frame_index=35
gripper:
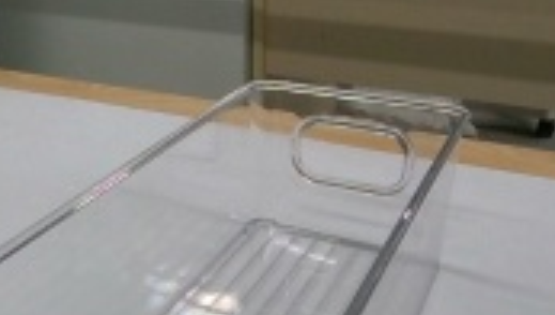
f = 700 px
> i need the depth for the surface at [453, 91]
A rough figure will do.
1.5 meters
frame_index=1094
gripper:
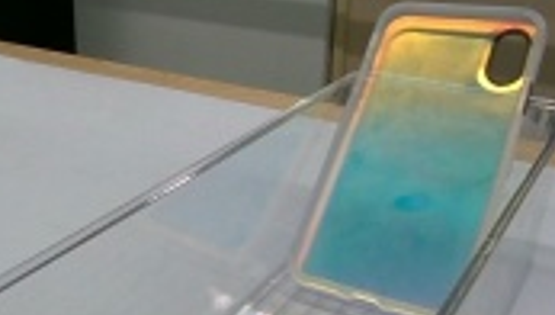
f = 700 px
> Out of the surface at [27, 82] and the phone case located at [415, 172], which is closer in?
The phone case located at [415, 172]
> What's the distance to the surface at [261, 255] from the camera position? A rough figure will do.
0.3 meters
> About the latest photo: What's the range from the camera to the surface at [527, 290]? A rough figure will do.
0.3 meters
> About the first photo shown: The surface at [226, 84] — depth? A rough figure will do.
1.6 meters
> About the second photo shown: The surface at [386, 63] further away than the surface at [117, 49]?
No
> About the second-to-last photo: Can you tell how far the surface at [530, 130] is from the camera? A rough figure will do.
2.1 meters
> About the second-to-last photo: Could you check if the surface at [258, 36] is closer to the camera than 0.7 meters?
No
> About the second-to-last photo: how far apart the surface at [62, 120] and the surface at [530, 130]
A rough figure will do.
1.8 meters
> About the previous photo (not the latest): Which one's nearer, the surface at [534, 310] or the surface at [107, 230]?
The surface at [107, 230]
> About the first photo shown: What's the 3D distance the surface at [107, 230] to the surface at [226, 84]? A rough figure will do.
1.4 meters
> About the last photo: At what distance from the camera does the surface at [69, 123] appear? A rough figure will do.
0.5 meters
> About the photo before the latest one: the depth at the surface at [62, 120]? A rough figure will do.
0.5 meters
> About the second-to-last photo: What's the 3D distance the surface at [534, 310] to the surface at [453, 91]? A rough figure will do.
1.2 meters
